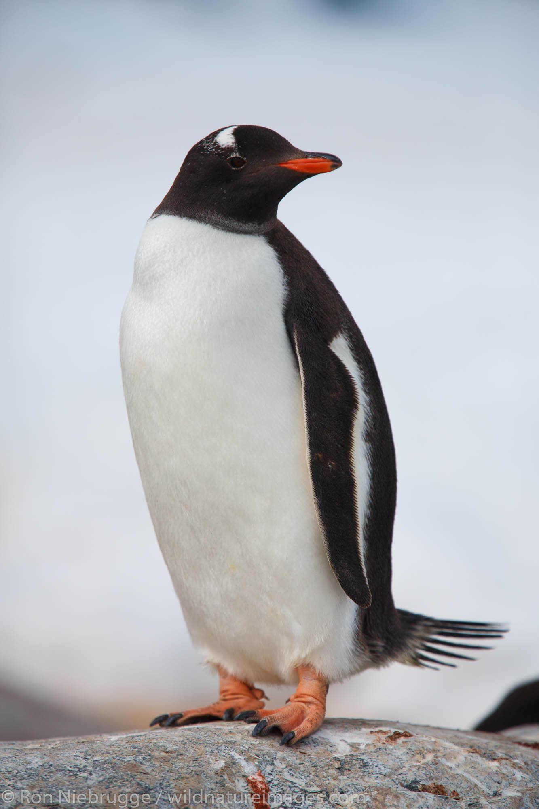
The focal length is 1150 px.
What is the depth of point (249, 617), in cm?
130.5
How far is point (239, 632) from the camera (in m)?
1.324
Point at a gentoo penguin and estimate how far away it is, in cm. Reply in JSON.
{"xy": [266, 441], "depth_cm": 126.8}
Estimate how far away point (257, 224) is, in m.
1.321
